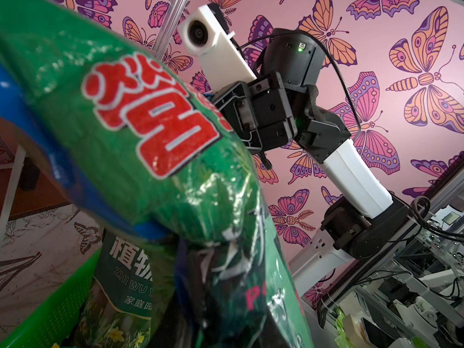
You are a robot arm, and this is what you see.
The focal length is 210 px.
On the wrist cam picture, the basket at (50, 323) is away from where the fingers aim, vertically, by 26.4 cm down.
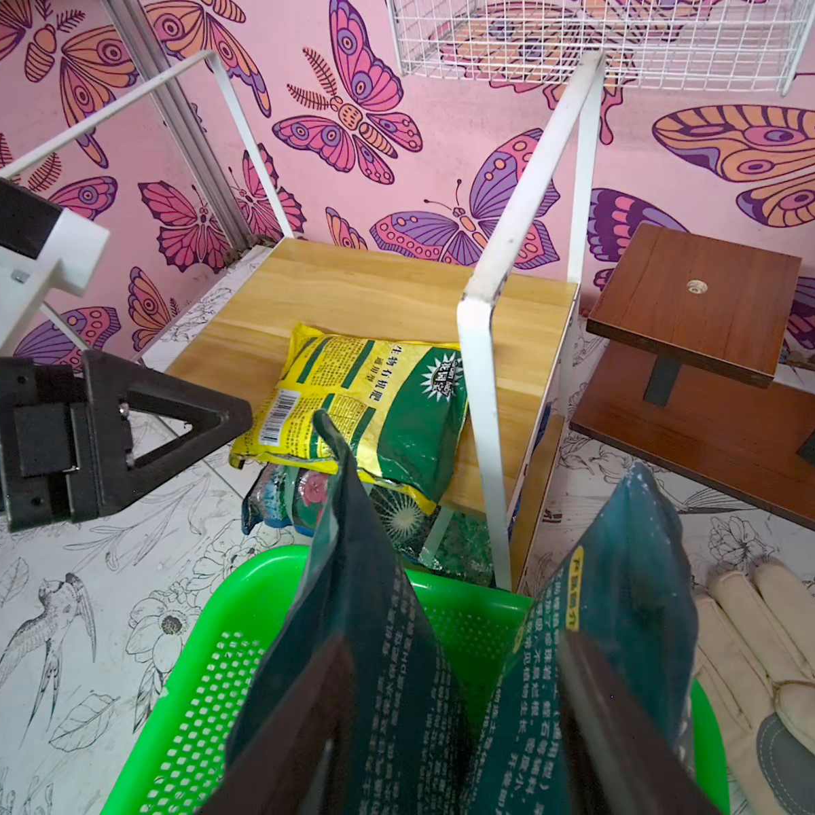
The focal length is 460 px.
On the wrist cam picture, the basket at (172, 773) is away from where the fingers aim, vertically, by 27.3 cm down.
